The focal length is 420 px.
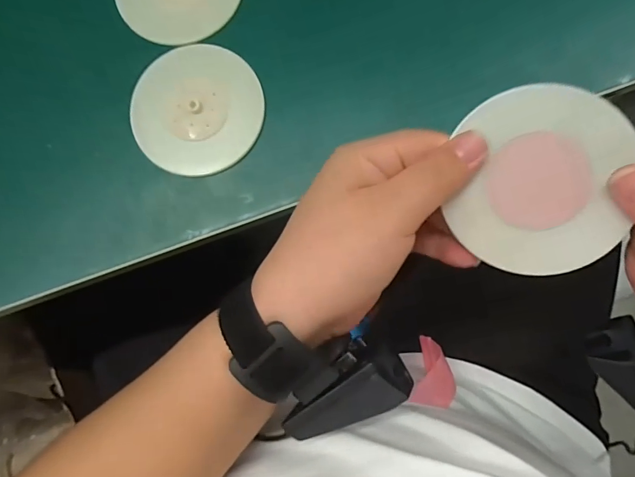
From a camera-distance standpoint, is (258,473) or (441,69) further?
(441,69)

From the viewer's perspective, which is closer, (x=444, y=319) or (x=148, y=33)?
(x=148, y=33)

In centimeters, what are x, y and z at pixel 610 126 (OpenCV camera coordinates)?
(13.3, -5.1, 19.2)

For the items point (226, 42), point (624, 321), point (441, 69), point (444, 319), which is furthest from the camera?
point (444, 319)

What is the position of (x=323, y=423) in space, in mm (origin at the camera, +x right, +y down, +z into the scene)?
(3, 99, 227)

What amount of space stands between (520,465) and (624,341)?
0.09 m

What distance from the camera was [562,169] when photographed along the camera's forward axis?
20.1 cm

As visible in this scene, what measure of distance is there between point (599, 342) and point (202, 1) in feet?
1.05

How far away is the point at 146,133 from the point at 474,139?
0.20m

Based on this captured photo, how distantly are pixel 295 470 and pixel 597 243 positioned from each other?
20.4cm

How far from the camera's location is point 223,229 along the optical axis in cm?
27.1

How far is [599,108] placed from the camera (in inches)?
7.58

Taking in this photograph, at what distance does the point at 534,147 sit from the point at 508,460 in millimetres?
178

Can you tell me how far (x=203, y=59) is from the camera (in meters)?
0.27

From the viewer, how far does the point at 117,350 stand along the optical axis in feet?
1.58

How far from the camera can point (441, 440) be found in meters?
0.26

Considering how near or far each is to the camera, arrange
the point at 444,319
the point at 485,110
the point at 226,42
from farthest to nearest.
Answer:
1. the point at 444,319
2. the point at 226,42
3. the point at 485,110

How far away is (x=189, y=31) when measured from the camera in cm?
27.9

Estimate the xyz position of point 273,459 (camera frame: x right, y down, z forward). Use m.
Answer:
(-0.028, 0.137, 0.264)

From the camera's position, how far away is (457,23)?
30.1cm

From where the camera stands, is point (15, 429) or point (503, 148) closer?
point (503, 148)

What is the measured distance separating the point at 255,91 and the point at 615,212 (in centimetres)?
21.1

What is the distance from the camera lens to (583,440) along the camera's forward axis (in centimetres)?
37.4
